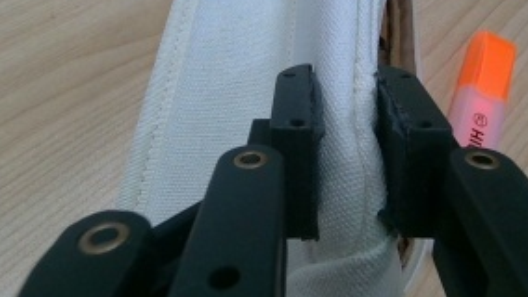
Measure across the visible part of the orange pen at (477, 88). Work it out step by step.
Physical size ≈ 2.4 cm
Opposite edges: (458, 85), (507, 94)
Size in pixels = √((507 − 458)² + (94 − 85)²) = 50 px
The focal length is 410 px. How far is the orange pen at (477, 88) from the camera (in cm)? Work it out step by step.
Depth = focal length × physical size ÷ size in pixels = 410 × 2.4 ÷ 50 = 19.7 cm
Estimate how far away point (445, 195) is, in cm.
8.0
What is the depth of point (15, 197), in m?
0.148
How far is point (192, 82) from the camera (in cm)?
17.9
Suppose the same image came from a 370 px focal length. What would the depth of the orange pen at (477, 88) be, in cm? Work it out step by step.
Depth = focal length × physical size ÷ size in pixels = 370 × 2.4 ÷ 50 = 17.8 cm
